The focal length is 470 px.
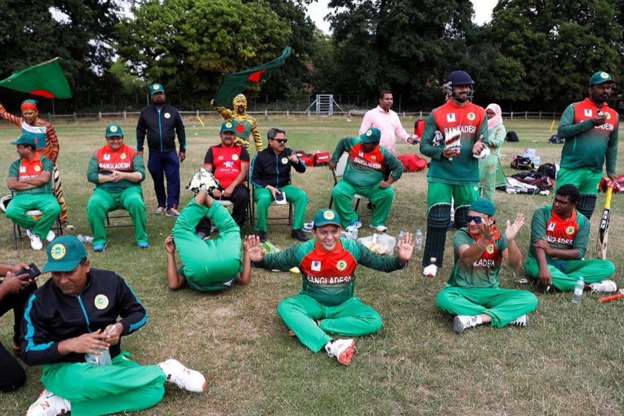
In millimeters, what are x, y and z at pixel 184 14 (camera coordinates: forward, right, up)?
(37031, -9983, 15151)

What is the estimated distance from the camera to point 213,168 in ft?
24.6

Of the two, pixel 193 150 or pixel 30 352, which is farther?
pixel 193 150

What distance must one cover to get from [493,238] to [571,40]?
4721cm

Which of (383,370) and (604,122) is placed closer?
(383,370)

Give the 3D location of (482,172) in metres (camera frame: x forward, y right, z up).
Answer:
(8.24, 2.98, 0.62)

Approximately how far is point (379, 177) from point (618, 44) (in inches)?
1908

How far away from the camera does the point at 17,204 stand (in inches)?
264

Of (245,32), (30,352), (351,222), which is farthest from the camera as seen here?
(245,32)

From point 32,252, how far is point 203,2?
1386 inches

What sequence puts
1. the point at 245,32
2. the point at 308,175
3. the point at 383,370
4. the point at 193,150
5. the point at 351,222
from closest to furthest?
the point at 383,370 < the point at 351,222 < the point at 308,175 < the point at 193,150 < the point at 245,32

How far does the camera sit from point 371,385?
367cm

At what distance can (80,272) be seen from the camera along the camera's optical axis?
10.7ft

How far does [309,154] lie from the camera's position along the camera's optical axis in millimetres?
15117

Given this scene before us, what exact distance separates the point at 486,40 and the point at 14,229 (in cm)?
4835

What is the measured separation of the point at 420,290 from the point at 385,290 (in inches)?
16.3

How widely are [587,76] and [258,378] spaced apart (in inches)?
1966

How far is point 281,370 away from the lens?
12.7 ft

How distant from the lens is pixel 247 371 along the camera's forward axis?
153 inches

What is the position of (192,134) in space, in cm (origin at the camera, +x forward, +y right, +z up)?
(2481, -629, 385)

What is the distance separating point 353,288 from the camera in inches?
182

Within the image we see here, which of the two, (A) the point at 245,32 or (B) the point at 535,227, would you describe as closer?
(B) the point at 535,227

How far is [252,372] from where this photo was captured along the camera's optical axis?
12.7 feet
